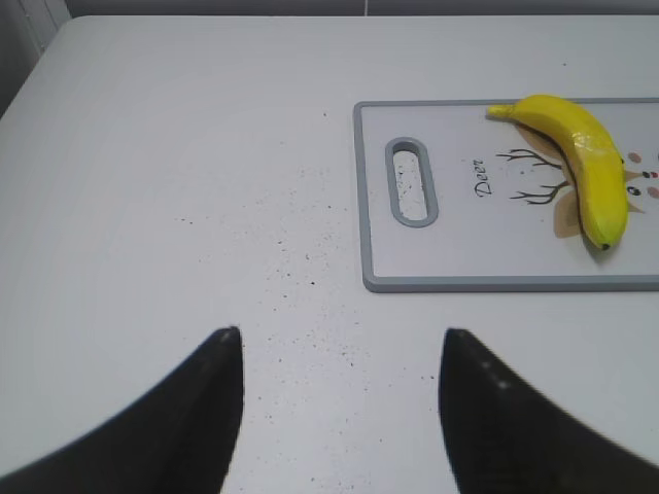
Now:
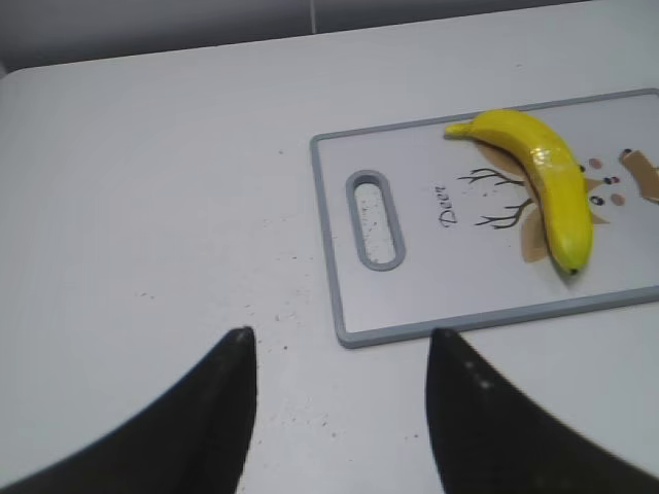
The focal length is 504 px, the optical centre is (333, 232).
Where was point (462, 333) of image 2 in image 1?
[488, 293]
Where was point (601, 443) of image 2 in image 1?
[619, 409]
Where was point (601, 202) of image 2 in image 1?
[638, 192]
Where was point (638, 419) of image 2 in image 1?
[658, 392]
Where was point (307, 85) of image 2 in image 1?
[356, 59]
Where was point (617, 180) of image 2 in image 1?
[655, 175]
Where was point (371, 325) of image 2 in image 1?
[398, 274]
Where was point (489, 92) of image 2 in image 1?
[533, 85]
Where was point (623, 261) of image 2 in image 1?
[653, 248]
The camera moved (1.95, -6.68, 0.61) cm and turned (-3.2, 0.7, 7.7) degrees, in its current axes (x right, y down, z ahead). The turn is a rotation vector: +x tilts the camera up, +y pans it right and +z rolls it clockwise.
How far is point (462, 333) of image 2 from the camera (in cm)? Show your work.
Match in image 1: (488, 293)
Lens distortion: small
With the camera's turn undone = (488, 293) rotated by (3.2, -0.7, -7.7) degrees = (486, 244)
Disparity in y = 244 - 333 = -89 px
Pixels from centre = 244 - 232 = 12 px
Depth = (focal length * move down - pixels from centre * move ahead) / disparity = (504 * (-6.68) - 12 * 0.61) / (-89) = (-3366.72 - 7.32) / (-89) = -3374.04 / (-89) = 37.9 cm
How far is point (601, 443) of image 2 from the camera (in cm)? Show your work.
Match in image 1: (619, 409)
Lens distortion: small
With the camera's turn undone = (619, 409) rotated by (3.2, -0.7, -7.7) degrees = (625, 339)
Disparity in y = 339 - 443 = -104 px
Pixels from centre = 339 - 232 = 107 px
Depth = (focal length * move down - pixels from centre * move ahead) / disparity = (504 * (-6.68) - 107 * 0.61) / (-104) = (-3366.72 - 65.27) / (-104) = -3431.99 / (-104) = 33.0 cm
